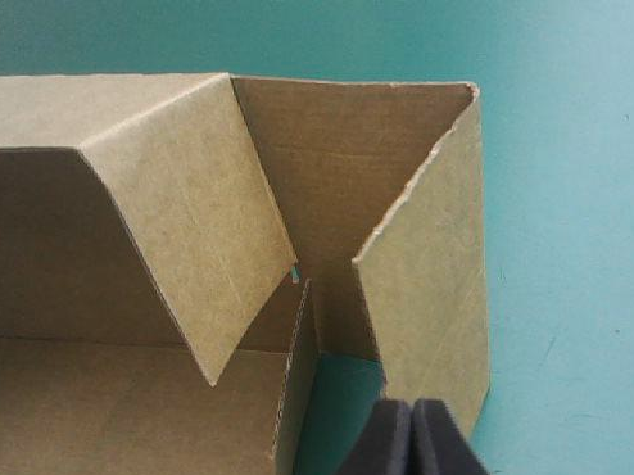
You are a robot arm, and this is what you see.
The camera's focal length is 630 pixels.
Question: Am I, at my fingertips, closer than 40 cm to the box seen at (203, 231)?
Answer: Yes

